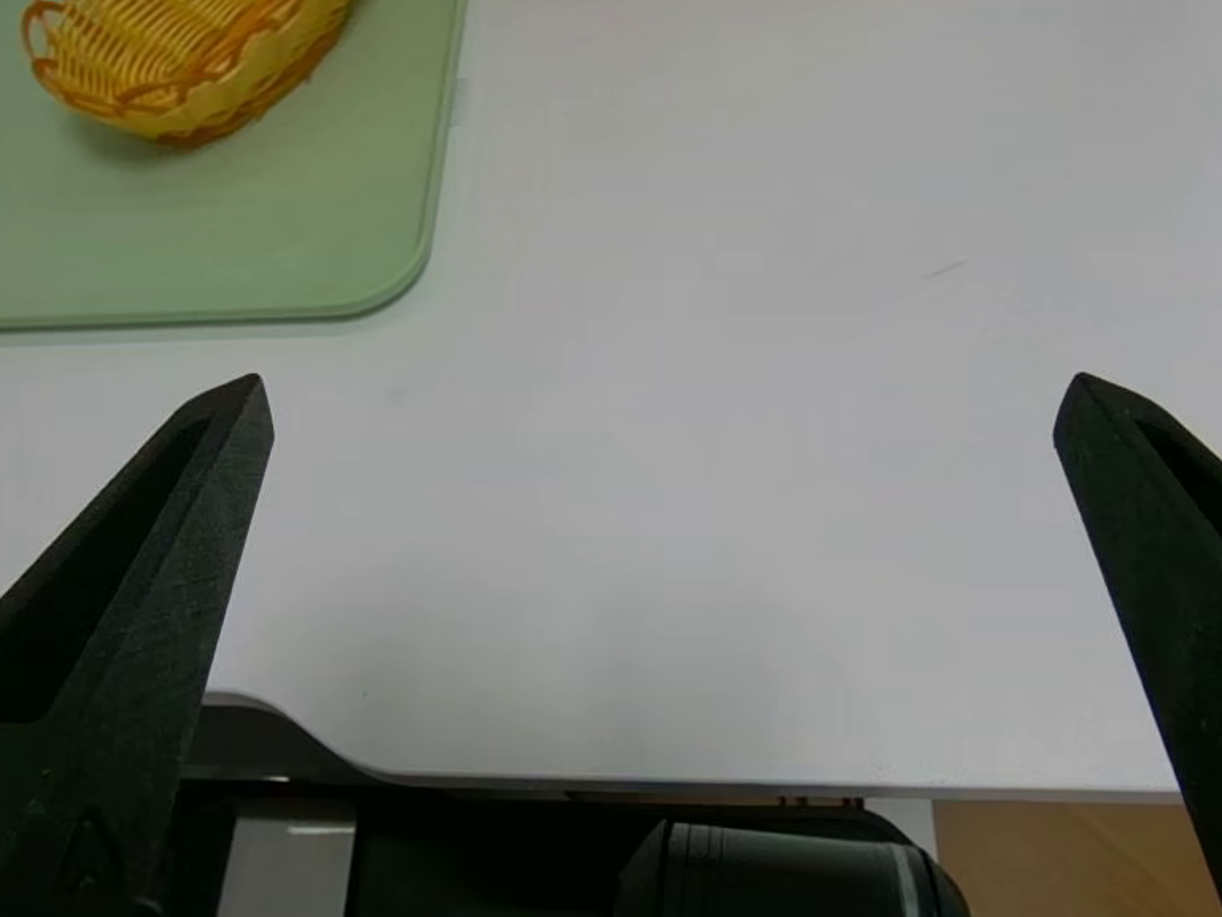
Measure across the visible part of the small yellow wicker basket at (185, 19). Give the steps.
Real size ≈ 13.4 cm
Edge pixels: (26, 10), (348, 10)
Apparent size = 348 - 26 = 322 px
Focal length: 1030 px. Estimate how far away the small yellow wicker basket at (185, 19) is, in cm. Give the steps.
Depth = focal length × real size / apparent size = 1030 × 13.4 / 322 = 42.9 cm
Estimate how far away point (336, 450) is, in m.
0.37
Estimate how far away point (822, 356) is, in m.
0.37
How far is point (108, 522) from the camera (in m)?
0.09
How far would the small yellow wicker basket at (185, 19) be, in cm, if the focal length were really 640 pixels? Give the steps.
Depth = focal length × real size / apparent size = 640 × 13.4 / 322 = 26.6 cm
